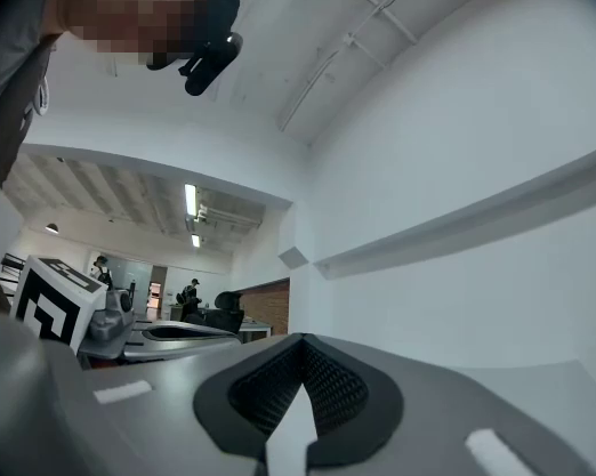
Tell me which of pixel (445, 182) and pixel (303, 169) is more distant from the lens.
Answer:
pixel (303, 169)
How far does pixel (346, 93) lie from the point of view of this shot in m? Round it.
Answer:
1.6 m
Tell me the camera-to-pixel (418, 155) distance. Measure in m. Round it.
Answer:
0.9 m
